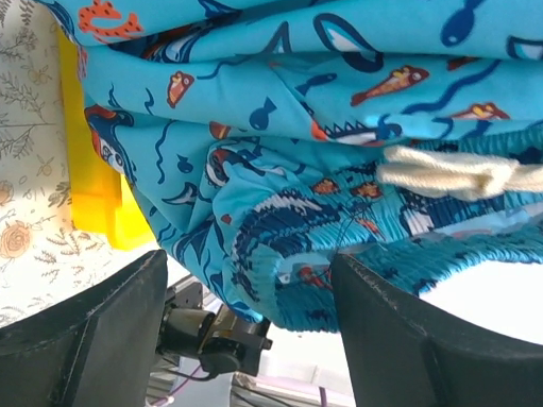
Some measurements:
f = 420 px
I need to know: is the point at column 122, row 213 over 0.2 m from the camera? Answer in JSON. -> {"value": true}
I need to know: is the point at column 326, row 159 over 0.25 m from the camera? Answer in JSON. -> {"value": false}
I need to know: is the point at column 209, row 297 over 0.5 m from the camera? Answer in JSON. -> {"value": true}
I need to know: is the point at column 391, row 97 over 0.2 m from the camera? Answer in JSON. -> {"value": false}
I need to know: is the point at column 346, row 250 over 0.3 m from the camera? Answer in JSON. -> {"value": false}
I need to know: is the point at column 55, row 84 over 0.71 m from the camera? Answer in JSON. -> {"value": false}
